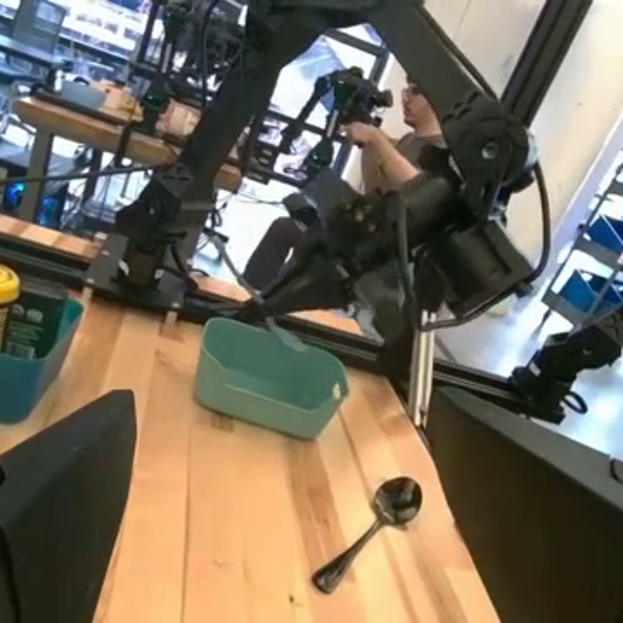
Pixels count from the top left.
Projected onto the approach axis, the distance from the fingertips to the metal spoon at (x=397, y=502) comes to 0.320 m.
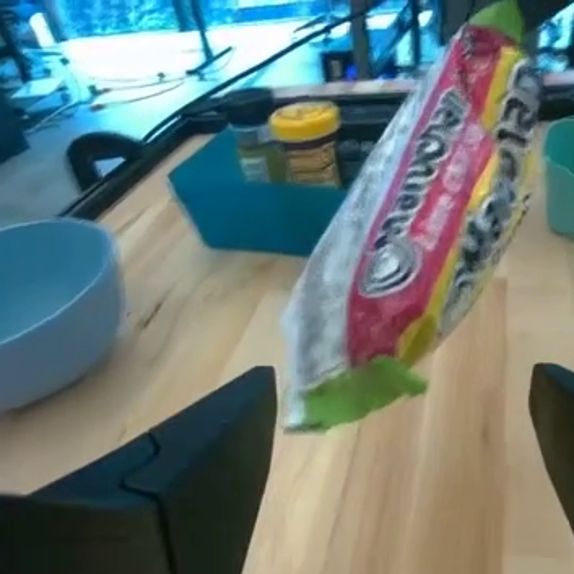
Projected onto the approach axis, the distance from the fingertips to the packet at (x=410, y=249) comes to 0.038 m.
